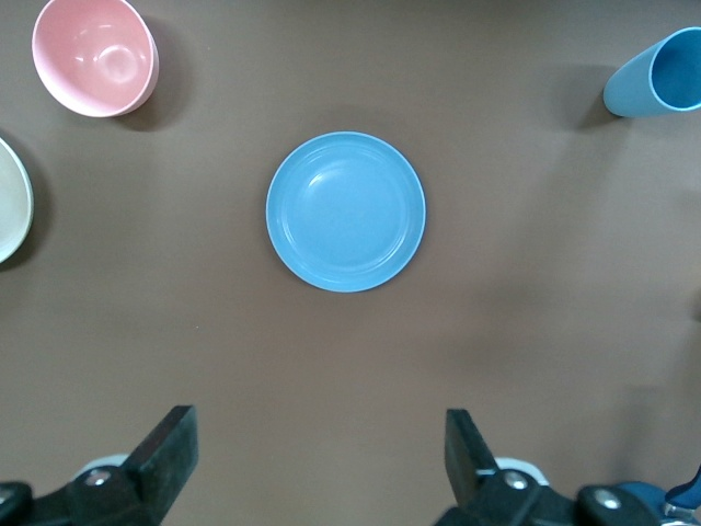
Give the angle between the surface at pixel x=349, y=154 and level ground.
12 deg
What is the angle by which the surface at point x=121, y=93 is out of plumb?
77 deg
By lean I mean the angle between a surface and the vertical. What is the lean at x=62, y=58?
42 deg
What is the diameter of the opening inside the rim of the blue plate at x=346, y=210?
19 centimetres
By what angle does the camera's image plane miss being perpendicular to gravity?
9 deg
